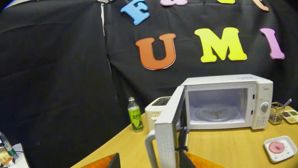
The segment joining the white toaster located at (155, 107) and the green-labelled bottle located at (135, 114) has a length of 125 millimeters.
The depth of the white toaster located at (155, 107) is 497 millimeters.
The depth of the green-labelled bottle located at (135, 114) is 557 millimeters.
In the real scene, the spot at (177, 24) and the spot at (115, 92) are separated by 739 millimeters, point to point.
